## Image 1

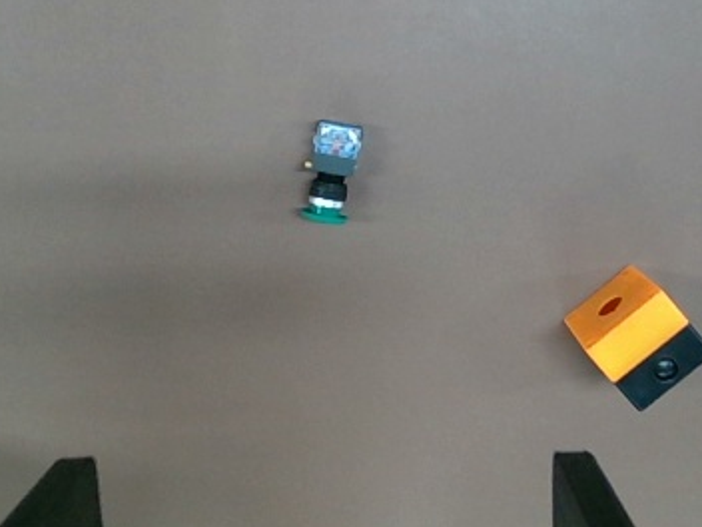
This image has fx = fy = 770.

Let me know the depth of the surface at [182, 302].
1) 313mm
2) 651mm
2
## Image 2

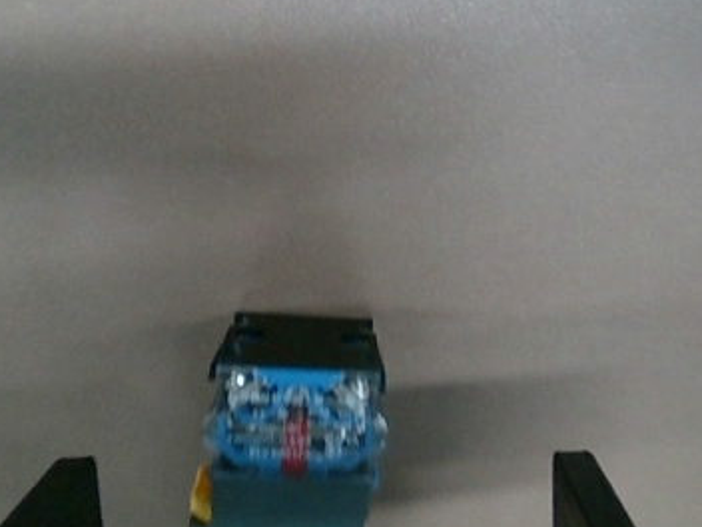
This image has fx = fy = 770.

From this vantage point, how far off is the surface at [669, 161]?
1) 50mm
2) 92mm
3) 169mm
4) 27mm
3
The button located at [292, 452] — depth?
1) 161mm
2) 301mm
1
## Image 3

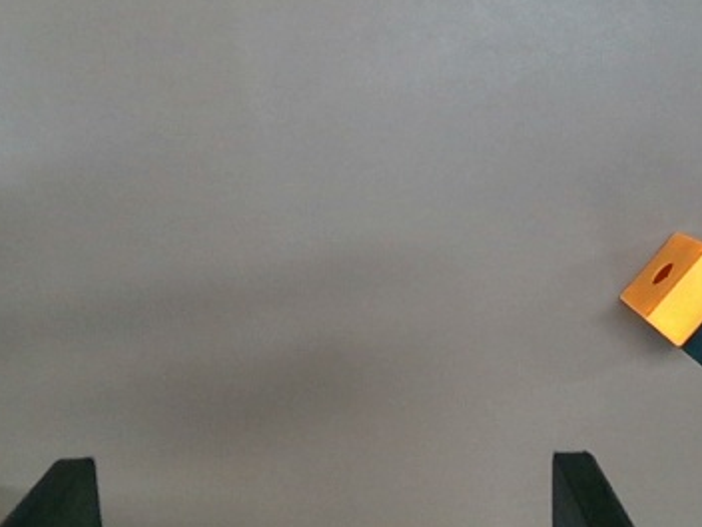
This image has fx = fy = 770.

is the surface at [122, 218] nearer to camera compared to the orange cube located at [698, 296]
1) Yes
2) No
2
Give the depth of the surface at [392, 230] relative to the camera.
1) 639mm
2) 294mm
1
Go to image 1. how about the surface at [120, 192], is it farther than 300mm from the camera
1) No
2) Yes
2
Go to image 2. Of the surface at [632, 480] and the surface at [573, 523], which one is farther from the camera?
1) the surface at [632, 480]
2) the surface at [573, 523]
1
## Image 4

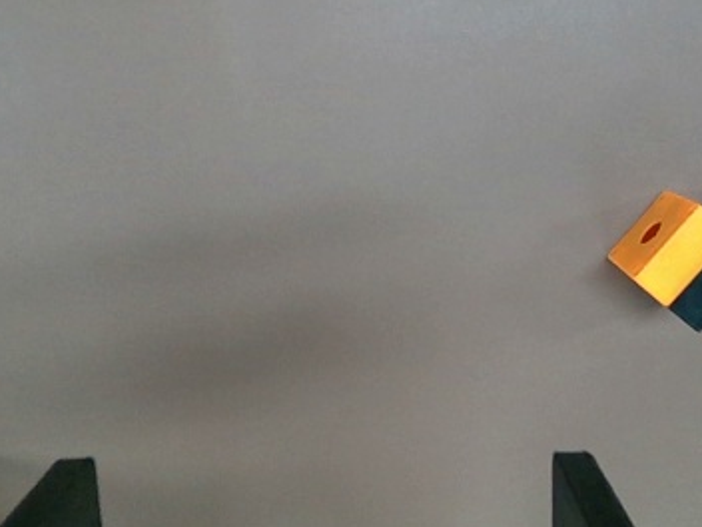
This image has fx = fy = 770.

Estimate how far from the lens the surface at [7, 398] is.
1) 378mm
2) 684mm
2
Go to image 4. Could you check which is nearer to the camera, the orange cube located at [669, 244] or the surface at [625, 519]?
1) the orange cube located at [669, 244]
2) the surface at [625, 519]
2
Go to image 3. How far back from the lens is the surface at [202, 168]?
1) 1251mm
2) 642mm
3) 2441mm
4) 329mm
2
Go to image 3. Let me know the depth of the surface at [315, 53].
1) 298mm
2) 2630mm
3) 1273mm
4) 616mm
4
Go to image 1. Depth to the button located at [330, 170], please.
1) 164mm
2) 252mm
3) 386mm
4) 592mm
4
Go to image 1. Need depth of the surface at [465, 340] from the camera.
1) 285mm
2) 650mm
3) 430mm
2
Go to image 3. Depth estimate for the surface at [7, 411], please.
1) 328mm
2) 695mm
2
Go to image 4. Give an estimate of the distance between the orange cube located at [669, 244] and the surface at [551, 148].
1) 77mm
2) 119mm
2
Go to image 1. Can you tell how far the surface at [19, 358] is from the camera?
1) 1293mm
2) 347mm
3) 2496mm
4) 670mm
4
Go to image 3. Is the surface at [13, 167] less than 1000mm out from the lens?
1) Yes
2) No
1
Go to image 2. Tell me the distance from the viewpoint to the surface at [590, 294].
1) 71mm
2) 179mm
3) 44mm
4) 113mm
2
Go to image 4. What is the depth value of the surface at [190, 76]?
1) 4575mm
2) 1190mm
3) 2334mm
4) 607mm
4
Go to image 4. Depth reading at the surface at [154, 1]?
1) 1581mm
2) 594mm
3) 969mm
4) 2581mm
2
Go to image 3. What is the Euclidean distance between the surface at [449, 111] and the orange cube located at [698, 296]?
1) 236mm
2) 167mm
1
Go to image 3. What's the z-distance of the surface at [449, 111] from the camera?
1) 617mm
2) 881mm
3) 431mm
1
